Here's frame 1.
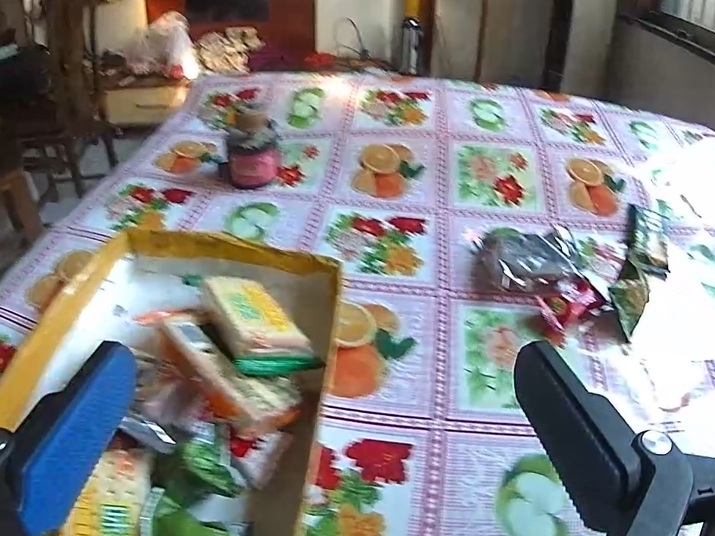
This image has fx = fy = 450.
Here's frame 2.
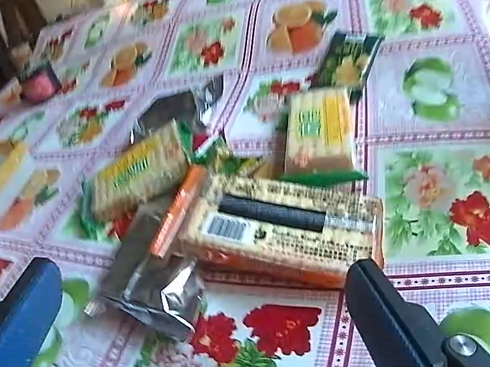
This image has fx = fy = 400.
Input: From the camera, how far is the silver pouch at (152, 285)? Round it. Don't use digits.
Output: Twenty-one centimetres
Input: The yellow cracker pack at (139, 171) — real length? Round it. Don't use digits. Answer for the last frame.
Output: Nine centimetres
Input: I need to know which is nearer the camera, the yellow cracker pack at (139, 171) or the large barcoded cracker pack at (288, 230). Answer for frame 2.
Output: The large barcoded cracker pack
